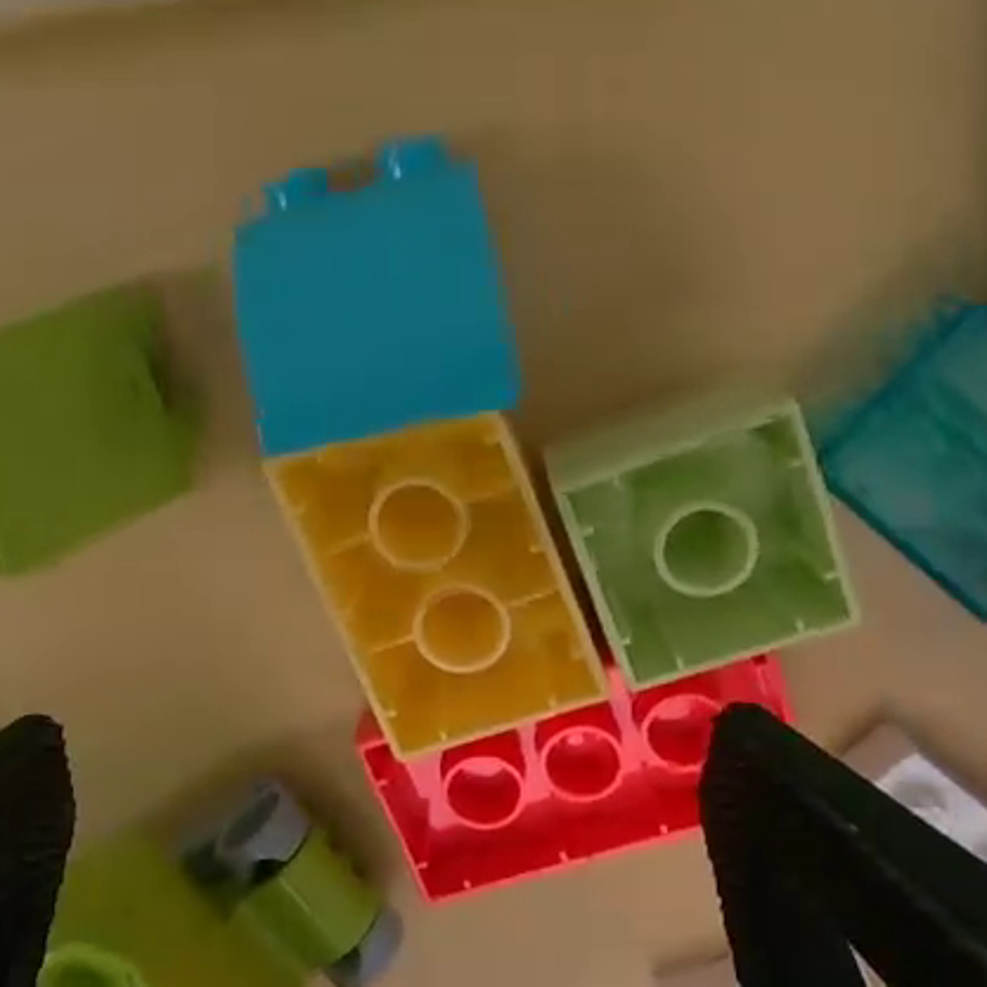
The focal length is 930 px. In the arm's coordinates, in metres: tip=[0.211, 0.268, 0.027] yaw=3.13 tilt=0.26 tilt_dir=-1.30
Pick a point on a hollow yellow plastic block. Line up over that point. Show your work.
Hollow yellow plastic block: pixel (410, 521)
Spot straight below the gripper: (409, 609)
Error right in the picture: about 0.000 m
Error up in the picture: about 0.013 m
Picture right, in the arm's axes = (cos(yaw), sin(yaw)) = (cos(3.13), sin(3.13)) = (-1.000, 0.012)
Picture up, in the arm's axes = (-sin(yaw), cos(yaw)) = (-0.012, -1.000)
Move = error right * picture right + error up * picture up = 0.000 * (-1.000, 0.012) + 0.013 * (-0.012, -1.000) = (0.000, -0.013) m
New position = tip + move = (0.211, 0.268) + (0.000, -0.013) = (0.211, 0.255) m
Length of the move = sqrt(0.000^2 + (-0.013)^2) = 0.013 m
Lined up to begin with (within 0.02 m)? 0.013 < 0.02, so yes
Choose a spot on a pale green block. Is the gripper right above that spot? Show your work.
Pale green block: pixel (642, 507)
Spot straight below the gripper: (409, 609)
Error right in the picture: about 0.032 m
Error up in the picture: about 0.015 m
Picture right, in the arm's axes = (cos(yaw), sin(yaw)) = (cos(3.13), sin(3.13)) = (-1.000, 0.012)
Picture up, in the arm's axes = (-sin(yaw), cos(yaw)) = (-0.012, -1.000)
Move = error right * picture right + error up * picture up = 0.032 * (-1.000, 0.012) + 0.015 * (-0.012, -1.000) = (-0.032, -0.015) m
New position = tip + move = (0.211, 0.268) + (-0.032, -0.015) = (0.179, 0.253) m
Length of the move = sqrt((-0.032)^2 + (-0.015)^2) = 0.035 m
Lined up (within 0.02 m)? 0.035 >= 0.02, so no
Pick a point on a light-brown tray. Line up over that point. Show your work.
Light-brown tray: pixel (84, 62)
Spot straight below the gripper: (409, 609)
Error right in the picture: about -0.051 m
Error up in the picture: about 0.079 m
Picture right, in the arm's axes = (cos(yaw), sin(yaw)) = (cos(3.13), sin(3.13)) = (-1.000, 0.012)
Picture up, in the arm's axes = (-sin(yaw), cos(yaw)) = (-0.012, -1.000)
Move = error right * picture right + error up * picture up = -0.051 * (-1.000, 0.012) + 0.079 * (-0.012, -1.000) = (0.050, -0.080) m
New position = tip + move = (0.211, 0.268) + (0.050, -0.080) = (0.261, 0.188) m
Length of the move = sqrt(0.050^2 + (-0.080)^2) = 0.094 m
Lined up to begin with (within 0.02 m)? 0.094 >= 0.02, so no
